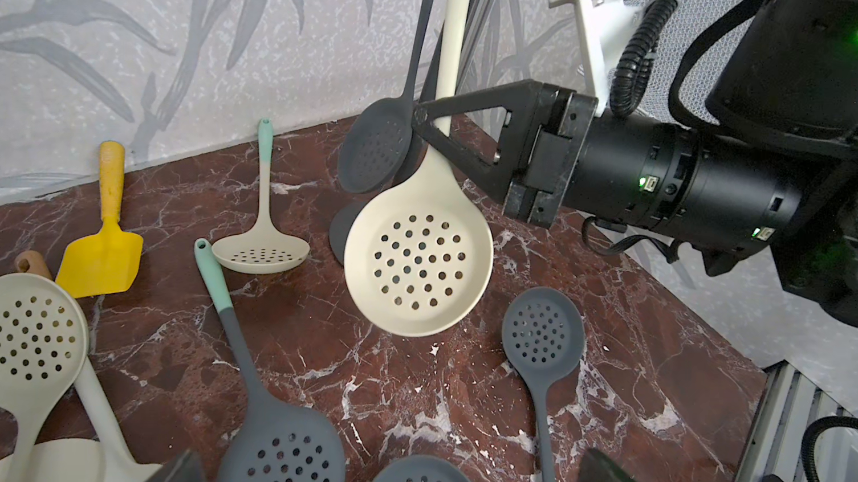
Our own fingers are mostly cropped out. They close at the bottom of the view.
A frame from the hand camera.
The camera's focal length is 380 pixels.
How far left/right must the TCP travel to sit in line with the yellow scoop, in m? 0.295 m left, approximately.
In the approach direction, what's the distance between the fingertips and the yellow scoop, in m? I'd say 0.280 m.
